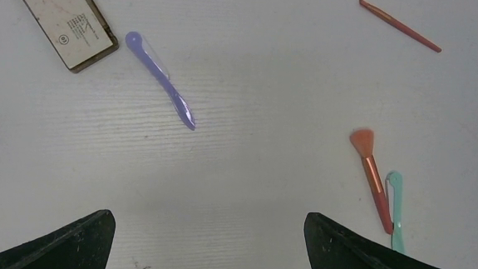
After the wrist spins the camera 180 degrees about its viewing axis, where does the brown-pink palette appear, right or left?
Right

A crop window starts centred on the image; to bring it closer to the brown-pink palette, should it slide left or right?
Left

